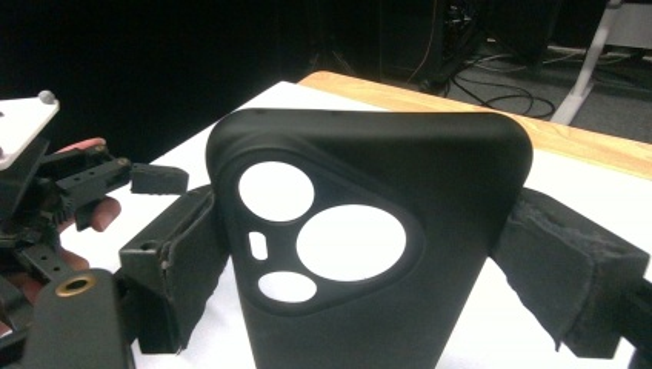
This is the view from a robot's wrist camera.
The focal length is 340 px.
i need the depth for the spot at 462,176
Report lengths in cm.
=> 7.7cm
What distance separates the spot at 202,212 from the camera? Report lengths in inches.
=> 3.1in
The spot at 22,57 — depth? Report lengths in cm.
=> 70.2cm
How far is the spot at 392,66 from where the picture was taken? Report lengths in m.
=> 1.596m
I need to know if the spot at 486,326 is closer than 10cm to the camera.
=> Nope
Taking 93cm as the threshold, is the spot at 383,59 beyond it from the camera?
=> Yep
